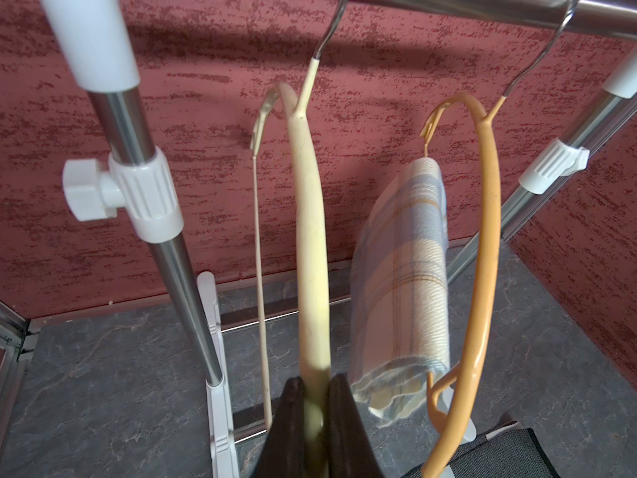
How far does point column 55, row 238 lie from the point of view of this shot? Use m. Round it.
Approximately 0.38 metres.
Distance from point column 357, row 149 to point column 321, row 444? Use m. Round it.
0.41 metres
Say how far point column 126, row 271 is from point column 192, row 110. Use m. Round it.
Just about 0.31 metres.
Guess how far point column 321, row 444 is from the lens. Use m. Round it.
The camera is 0.08 metres from point column 321, row 444.
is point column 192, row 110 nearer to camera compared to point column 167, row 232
no
